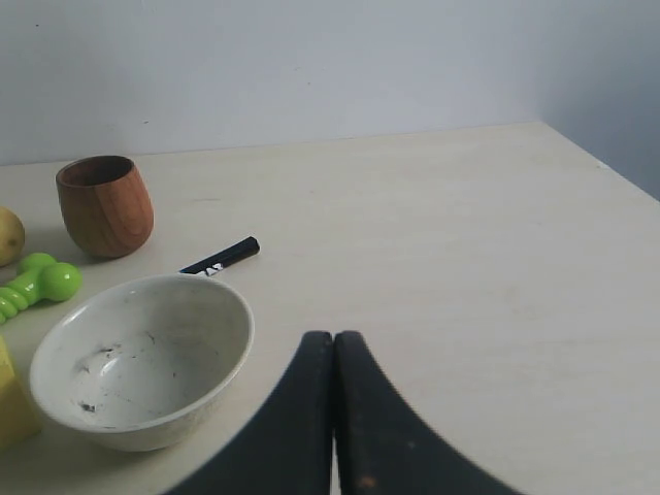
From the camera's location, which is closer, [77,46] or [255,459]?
[255,459]

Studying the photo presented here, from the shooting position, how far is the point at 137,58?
2.071 feet

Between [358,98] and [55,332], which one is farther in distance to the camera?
[358,98]

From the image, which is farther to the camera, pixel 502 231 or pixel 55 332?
pixel 502 231

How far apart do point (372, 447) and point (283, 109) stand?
0.642 meters

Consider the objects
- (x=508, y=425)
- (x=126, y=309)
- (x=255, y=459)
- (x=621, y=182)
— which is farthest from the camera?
(x=621, y=182)

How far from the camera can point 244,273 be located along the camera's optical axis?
44.9 cm

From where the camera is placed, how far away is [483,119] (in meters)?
0.722

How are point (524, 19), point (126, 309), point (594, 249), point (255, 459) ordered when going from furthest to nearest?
point (524, 19), point (594, 249), point (126, 309), point (255, 459)

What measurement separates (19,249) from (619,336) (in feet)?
1.674

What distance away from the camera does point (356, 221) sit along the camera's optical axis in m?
0.519

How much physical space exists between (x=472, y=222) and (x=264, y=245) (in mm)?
208

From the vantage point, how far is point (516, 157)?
24.90 inches

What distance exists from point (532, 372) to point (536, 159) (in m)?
0.351

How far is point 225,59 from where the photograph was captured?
64.1 cm

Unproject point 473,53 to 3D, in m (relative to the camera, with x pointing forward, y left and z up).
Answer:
(0.669, -0.190, 0.227)

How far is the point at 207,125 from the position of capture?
2.245 feet

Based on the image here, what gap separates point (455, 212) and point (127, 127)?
1.451 feet

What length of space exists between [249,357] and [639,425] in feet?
0.824

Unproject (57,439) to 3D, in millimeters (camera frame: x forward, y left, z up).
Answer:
(311, 165, -129)

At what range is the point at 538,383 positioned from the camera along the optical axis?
0.337 m

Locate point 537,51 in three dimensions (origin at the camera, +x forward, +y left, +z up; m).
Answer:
(0.676, -0.276, 0.232)

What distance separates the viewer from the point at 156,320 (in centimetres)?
36.9
